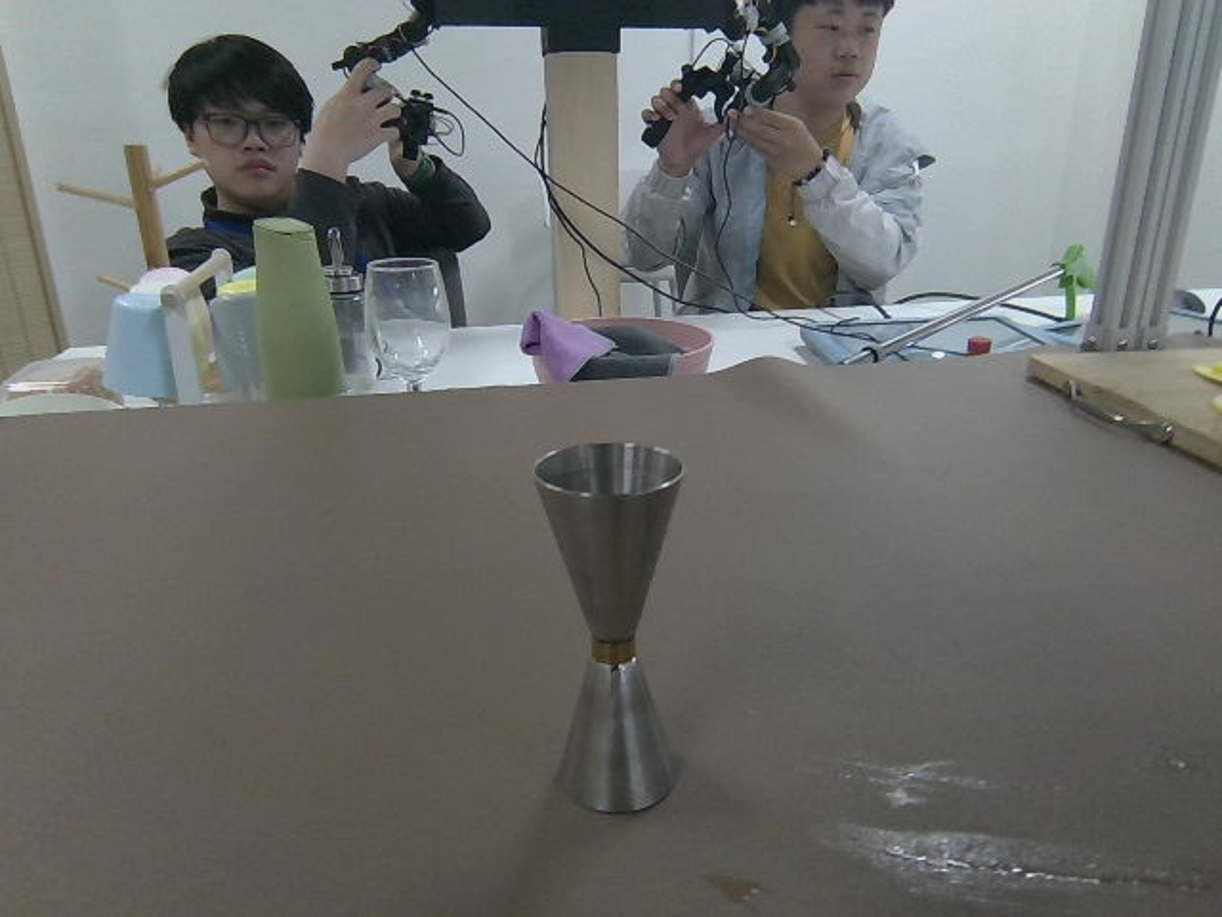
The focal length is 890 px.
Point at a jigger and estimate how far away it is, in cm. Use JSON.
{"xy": [621, 514], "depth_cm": 25.5}
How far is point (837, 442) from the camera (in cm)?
61.7
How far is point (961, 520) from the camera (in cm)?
50.3
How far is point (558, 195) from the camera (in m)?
1.282
